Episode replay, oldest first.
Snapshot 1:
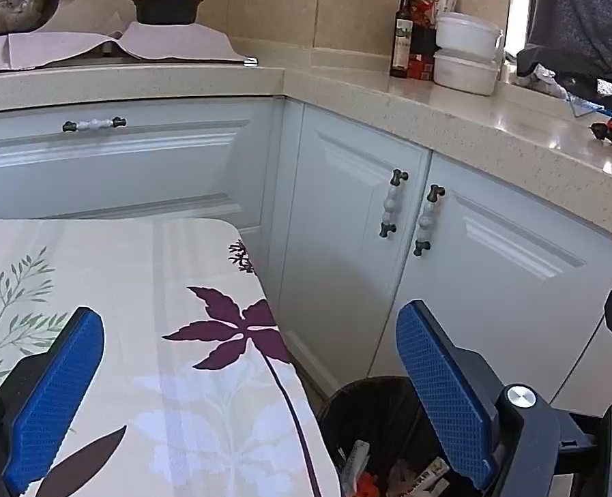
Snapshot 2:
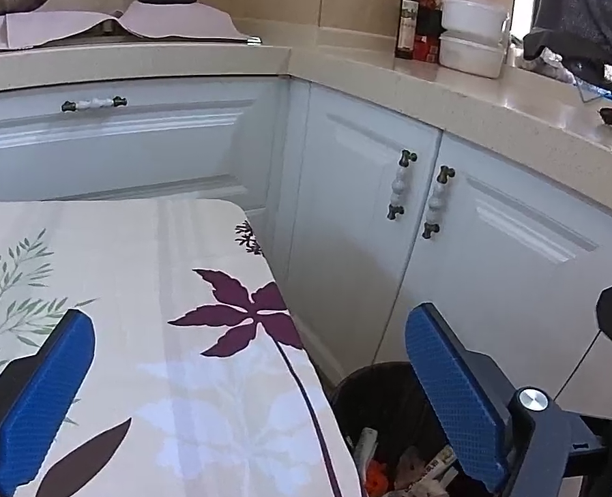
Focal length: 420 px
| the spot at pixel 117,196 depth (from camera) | 756 millimeters |
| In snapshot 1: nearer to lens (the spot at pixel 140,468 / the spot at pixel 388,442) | the spot at pixel 140,468 |
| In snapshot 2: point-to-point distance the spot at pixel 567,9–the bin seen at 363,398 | 1066 millimeters |
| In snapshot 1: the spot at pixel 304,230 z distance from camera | 933 millimeters |
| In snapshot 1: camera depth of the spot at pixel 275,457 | 263 millimeters |
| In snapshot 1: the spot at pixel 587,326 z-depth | 454 millimeters |
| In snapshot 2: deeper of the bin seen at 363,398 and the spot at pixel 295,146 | the spot at pixel 295,146 |
